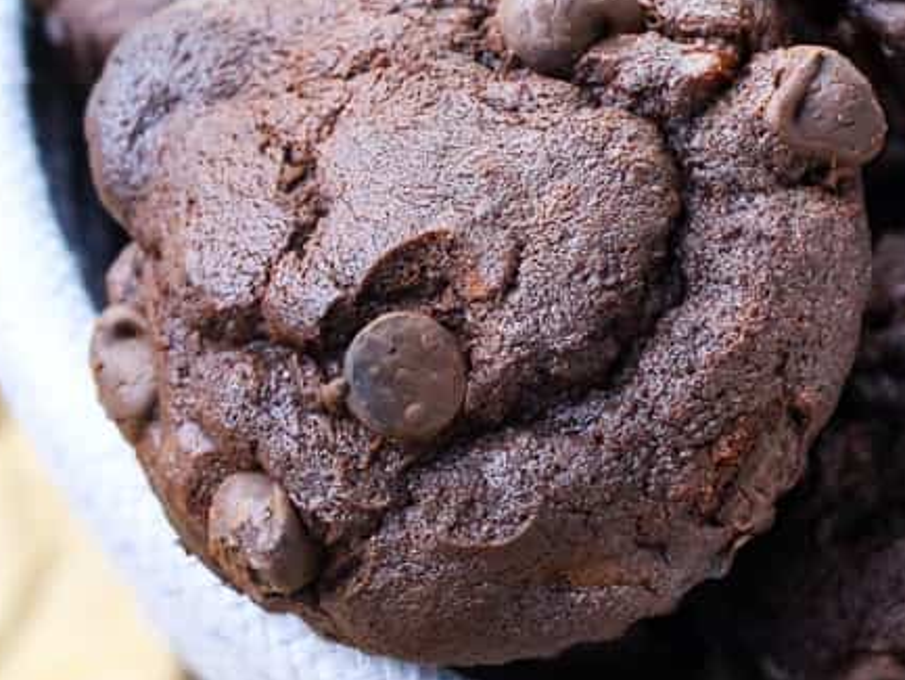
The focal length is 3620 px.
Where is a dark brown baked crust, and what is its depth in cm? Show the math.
Pixel: (477, 268)
Edges: (138, 452), (851, 70)
Span in the image = sqrt((851 - 138)**2 + (452 - 70)**2) = 809 px
Real span ~ 7.0 cm
Depth = focal length * real span / span in the image = 3620 * 7.0 / 809 = 31.3 cm
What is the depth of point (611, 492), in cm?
31.0
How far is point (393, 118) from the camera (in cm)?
32.1
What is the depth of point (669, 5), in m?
0.324
